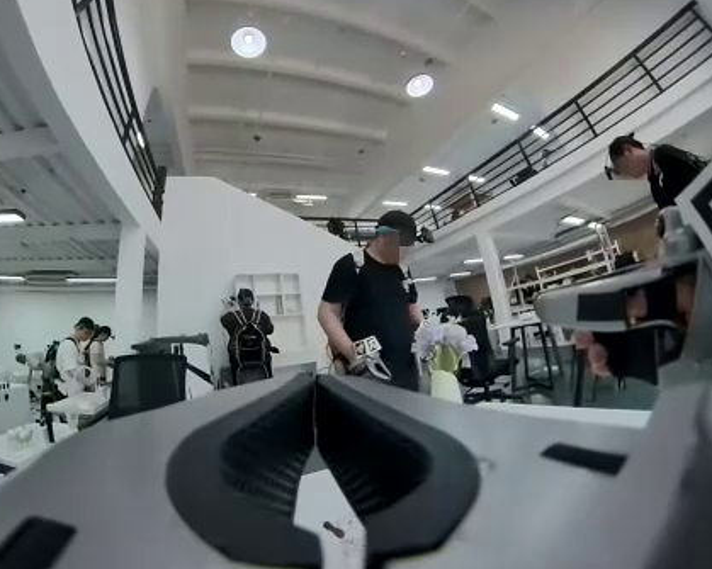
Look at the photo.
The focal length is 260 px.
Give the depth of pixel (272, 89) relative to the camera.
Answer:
About 16.1 feet
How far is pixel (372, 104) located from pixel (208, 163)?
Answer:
About 17.7 feet
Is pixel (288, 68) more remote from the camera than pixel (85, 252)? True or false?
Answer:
True
